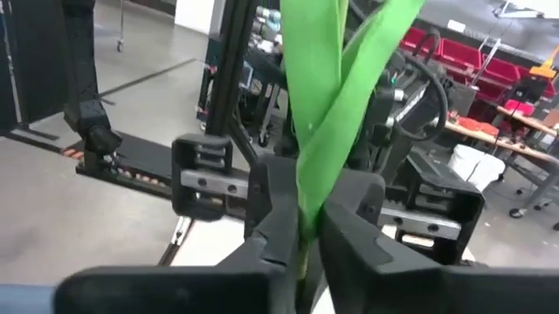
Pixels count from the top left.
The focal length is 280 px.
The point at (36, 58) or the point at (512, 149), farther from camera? Of the point at (36, 58) and the point at (512, 149), the one with the larger depth is the point at (512, 149).
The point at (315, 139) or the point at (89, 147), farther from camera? Of the point at (315, 139) and the point at (89, 147), the one with the larger depth is the point at (89, 147).
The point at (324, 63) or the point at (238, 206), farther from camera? Of the point at (324, 63) and the point at (238, 206), the one with the larger depth is the point at (238, 206).
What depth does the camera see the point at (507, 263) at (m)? From where the picture was taken, the point at (507, 263) is about 2.317 m away.
